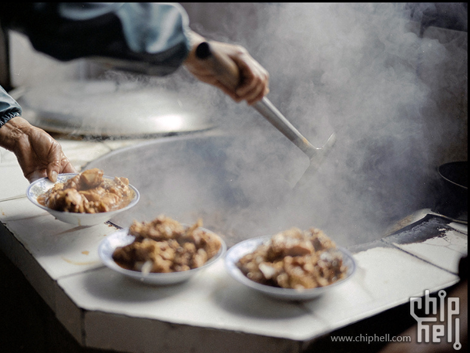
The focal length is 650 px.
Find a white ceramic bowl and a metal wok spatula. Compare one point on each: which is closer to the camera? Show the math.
White ceramic bowl: at (273, 290), depth ≈ 97.0 cm
Metal wok spatula: at (267, 111), depth ≈ 123.9 cm
Compare the depths: 97.0 < 123.9
Answer: white ceramic bowl
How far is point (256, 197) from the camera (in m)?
1.799
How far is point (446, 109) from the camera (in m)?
1.596
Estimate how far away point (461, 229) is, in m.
1.228
